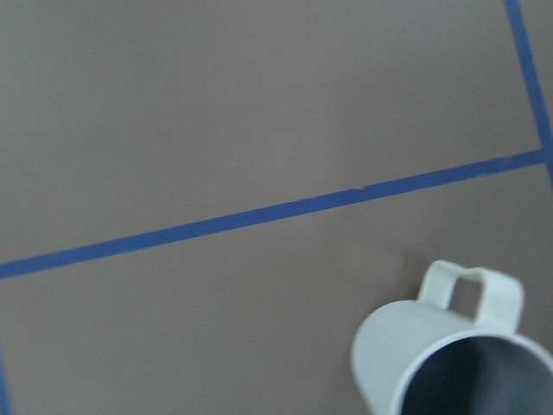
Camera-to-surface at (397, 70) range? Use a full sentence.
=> The range from the camera to the surface at (397, 70) is 27.4 cm.
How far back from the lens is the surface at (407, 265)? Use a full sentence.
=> From the lens, the surface at (407, 265) is about 26.9 cm away.
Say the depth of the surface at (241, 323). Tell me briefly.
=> The surface at (241, 323) is at a depth of 26.8 cm.
